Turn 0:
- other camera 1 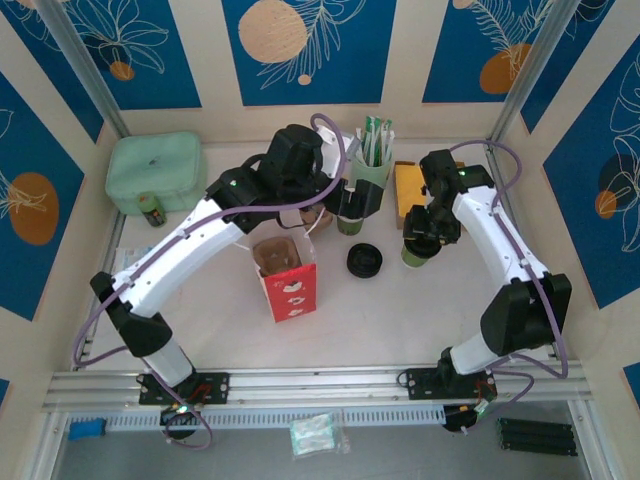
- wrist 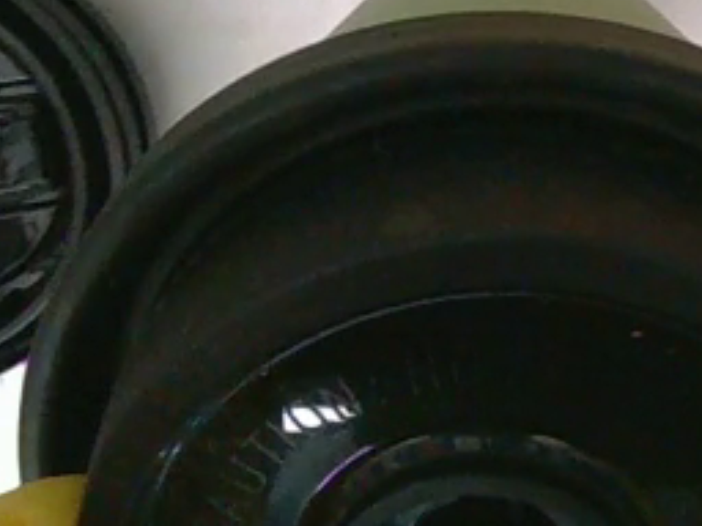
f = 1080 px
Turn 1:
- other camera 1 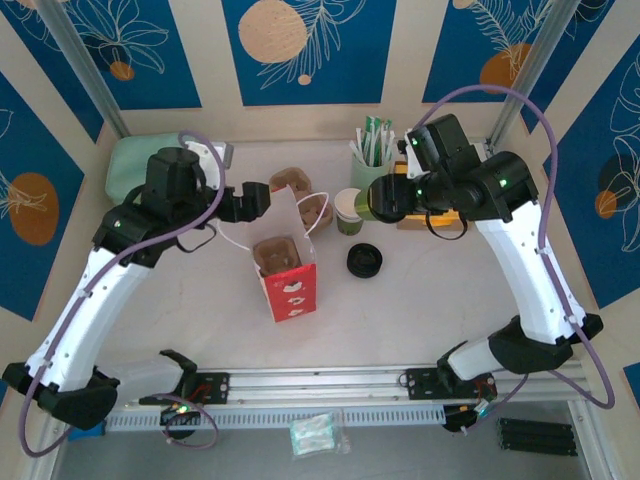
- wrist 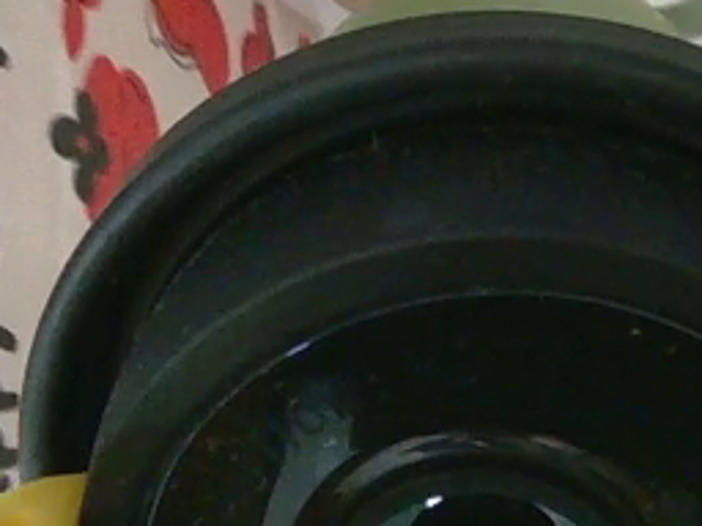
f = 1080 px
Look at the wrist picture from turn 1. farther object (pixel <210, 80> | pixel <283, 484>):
pixel <210, 80>
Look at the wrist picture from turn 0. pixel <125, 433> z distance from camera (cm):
8.4
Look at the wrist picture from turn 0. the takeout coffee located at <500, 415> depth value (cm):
7.9
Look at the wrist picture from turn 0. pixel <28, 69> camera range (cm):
21.4
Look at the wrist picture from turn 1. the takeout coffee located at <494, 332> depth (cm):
7.7
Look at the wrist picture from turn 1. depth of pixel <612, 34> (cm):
8.2
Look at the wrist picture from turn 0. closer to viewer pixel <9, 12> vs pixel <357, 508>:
pixel <357, 508>
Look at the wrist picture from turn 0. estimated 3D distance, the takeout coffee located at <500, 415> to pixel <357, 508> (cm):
1.3
